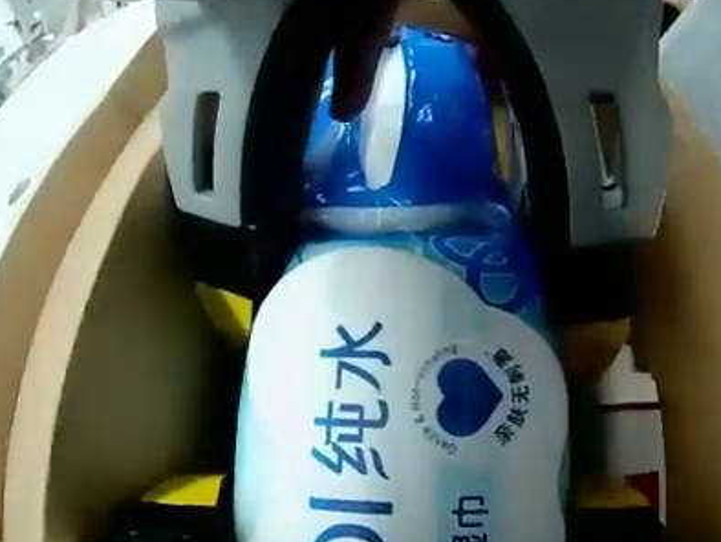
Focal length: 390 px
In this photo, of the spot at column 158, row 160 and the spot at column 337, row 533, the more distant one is the spot at column 158, row 160.
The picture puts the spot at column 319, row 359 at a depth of 0.087 m.
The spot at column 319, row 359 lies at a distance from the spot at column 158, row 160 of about 0.069 m.
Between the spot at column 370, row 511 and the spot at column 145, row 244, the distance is 0.083 m.
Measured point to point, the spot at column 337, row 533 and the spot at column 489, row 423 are 0.040 m apart.
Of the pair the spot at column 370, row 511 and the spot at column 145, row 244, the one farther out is the spot at column 145, row 244.
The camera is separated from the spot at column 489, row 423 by 0.075 m.
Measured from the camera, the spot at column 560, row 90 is 0.056 m away.
